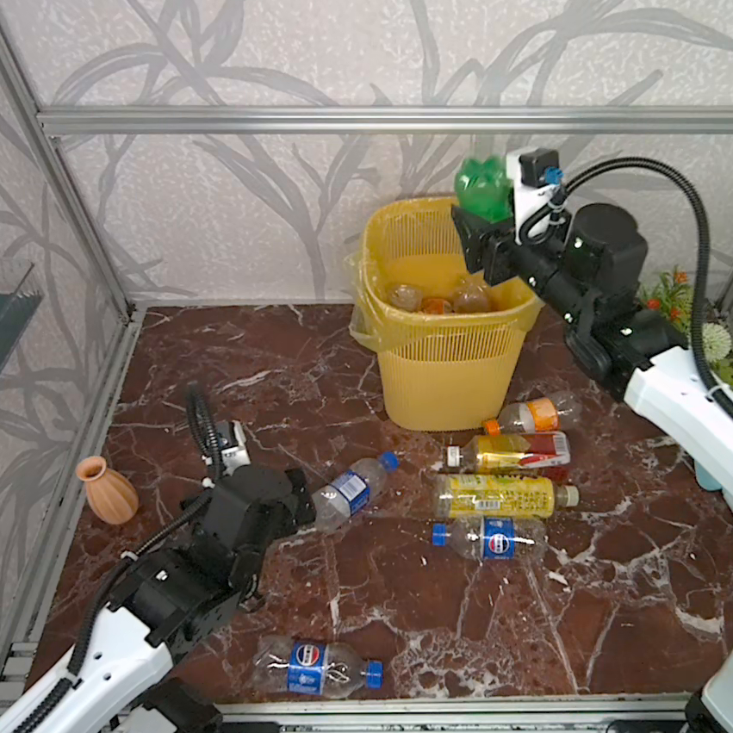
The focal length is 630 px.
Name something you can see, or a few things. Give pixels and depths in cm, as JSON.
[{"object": "Pepsi bottle", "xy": [485, 539], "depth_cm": 86.7}, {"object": "small terracotta vase", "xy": [111, 496], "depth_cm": 88.7}]
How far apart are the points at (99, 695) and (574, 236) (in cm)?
53.3
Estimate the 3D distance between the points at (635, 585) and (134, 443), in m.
0.80
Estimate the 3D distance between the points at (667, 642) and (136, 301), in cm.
108.6
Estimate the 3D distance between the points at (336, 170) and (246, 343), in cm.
35.9
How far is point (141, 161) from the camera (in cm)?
103.1
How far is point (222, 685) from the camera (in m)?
0.81
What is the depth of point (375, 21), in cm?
87.2
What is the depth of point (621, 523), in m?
0.95
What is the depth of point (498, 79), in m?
0.93
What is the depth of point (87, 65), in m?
0.91
